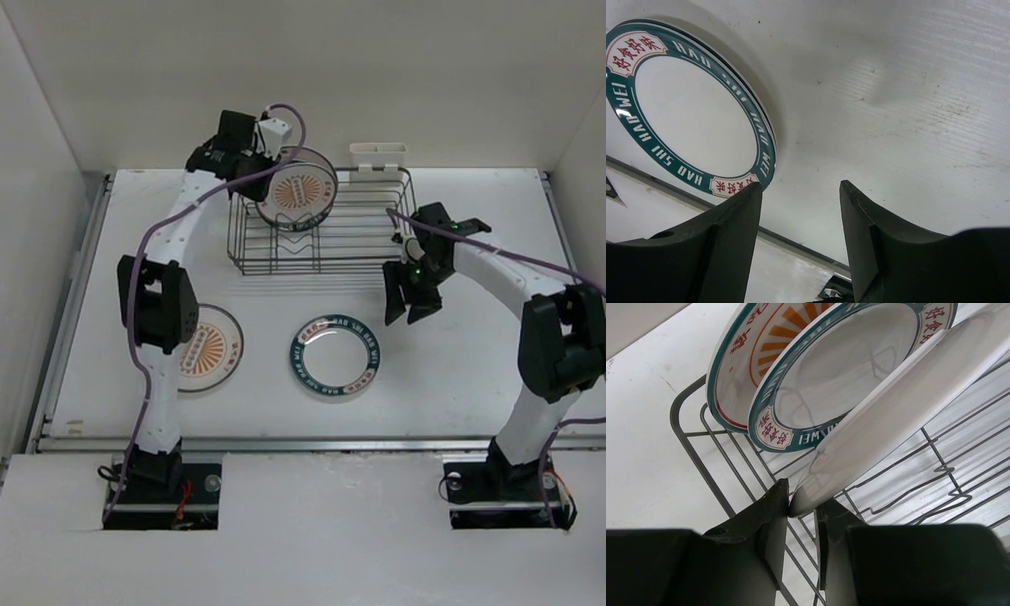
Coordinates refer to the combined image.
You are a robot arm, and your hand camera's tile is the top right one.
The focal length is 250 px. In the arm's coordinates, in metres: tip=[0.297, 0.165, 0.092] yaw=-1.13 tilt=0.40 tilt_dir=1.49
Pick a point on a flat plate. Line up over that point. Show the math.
Flat plate: pixel (688, 120)
Spot straight below the gripper: (831, 129)
Offset right in the image ≈ -0.141 m
Offset up in the image ≈ -0.017 m (measured parallel to the ground, though from here the point appears above the landing spot)
Image right, in the arm's axes = (cos(yaw), sin(yaw)) = (cos(-1.13), sin(-1.13)) = (0.427, -0.904)
Image up, in the arm's axes = (-sin(yaw), cos(yaw)) = (0.904, 0.427)
Move = offset right * image right + offset up * image up = -0.141 * (0.427, -0.904) + (-0.017) * (0.904, 0.427) = (-0.076, 0.120) m
New position = tip + move = (0.297, 0.165) + (-0.076, 0.120) = (0.221, 0.285) m
Length of the move = sqrt((-0.076)^2 + 0.120^2) = 0.142 m
Already lined up (within 0.02 m)? 0.142 >= 0.02, so no
